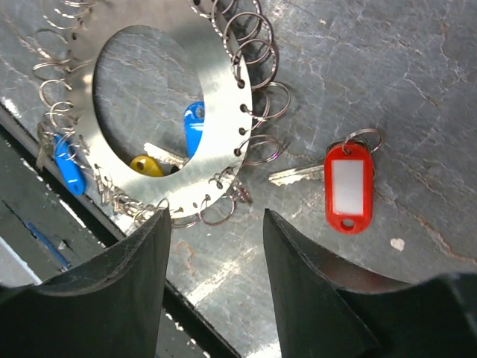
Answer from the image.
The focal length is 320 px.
In the photo, is the yellow key at (144, 164) right or left of the blue-tagged key at (69, 169)?
Answer:
right
In terms of the image's left and right, which way does the yellow key at (144, 164) go to reach the red-tagged key at (348, 164)?
Answer:
right
Compared with the red-tagged key at (348, 164), is the blue-tagged key at (69, 169) closer to the camera or farther from it?
Answer:
farther
